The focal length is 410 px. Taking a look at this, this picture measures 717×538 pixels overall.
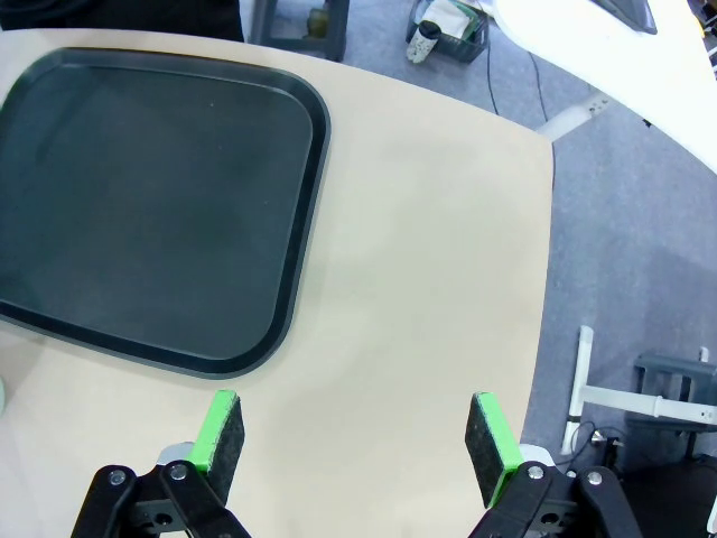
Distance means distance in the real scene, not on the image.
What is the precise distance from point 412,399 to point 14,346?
363mm

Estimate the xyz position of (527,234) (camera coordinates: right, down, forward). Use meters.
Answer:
(0.164, -0.043, 0.371)

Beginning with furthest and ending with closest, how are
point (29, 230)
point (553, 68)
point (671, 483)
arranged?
point (553, 68) → point (671, 483) → point (29, 230)

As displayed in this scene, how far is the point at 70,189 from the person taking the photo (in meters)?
0.283

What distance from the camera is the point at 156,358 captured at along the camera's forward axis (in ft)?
0.917

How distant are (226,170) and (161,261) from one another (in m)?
0.091

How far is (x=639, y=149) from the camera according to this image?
1.548 meters

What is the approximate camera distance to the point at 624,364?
1409 millimetres

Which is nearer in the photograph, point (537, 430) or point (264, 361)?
point (264, 361)

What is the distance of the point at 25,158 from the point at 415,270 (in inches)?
15.13

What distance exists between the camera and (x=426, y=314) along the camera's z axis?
1.118ft

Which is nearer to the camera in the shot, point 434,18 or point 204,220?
point 204,220

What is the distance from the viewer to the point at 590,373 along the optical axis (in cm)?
137.0

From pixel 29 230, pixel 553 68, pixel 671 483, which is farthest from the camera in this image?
pixel 553 68

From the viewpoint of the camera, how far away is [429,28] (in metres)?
1.166

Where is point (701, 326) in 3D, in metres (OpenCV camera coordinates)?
(1.791, 0.253, 1.554)

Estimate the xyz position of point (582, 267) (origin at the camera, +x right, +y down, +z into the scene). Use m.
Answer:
(0.856, -0.043, 1.395)

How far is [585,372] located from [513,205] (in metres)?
1.256

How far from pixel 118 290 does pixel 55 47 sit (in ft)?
0.938

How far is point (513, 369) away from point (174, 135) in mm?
371

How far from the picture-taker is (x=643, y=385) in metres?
1.401

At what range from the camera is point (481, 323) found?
351 millimetres

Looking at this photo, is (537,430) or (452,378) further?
(537,430)
